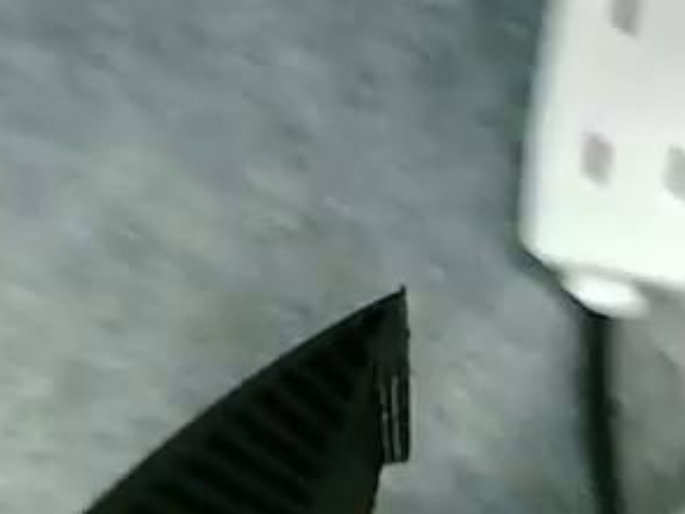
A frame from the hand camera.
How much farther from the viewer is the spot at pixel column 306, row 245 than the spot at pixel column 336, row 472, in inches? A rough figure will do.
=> 3 in
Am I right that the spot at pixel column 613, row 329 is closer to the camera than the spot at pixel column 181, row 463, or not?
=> no
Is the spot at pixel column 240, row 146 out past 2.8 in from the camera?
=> yes
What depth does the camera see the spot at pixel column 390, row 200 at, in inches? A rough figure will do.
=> 7 in
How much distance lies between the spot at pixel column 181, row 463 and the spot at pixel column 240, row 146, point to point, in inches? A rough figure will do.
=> 3 in
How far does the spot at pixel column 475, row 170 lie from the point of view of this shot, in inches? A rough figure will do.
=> 7 in
